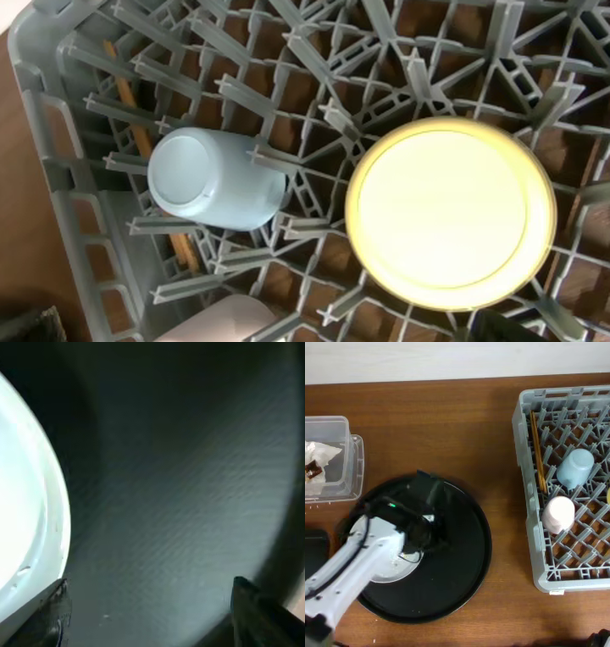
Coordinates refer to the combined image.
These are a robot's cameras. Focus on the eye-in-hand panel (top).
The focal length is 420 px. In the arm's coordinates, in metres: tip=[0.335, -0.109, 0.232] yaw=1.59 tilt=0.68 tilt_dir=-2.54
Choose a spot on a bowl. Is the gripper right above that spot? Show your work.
Bowl: at (452, 212)
Where the gripper would land: (374, 269)
Gap right in the image: about 0.040 m
Gap up in the image: about 0.030 m
Image right, in the arm's axes = (cos(yaw), sin(yaw)) = (cos(1.59), sin(1.59)) = (-0.019, 1.000)
Image up, in the arm's axes = (-sin(yaw), cos(yaw)) = (-1.000, -0.019)
Move = gap right * image right + gap up * image up = 0.040 * (-0.019, 1.000) + 0.030 * (-1.000, -0.019) = (-0.031, 0.039) m
Goal = tip + move = (0.335, -0.109) + (-0.031, 0.039) = (0.304, -0.070) m
Length of the move = sqrt((-0.031)^2 + 0.039^2) = 0.050 m
Lined up (within 0.02 m)? 0.050 >= 0.02, so no
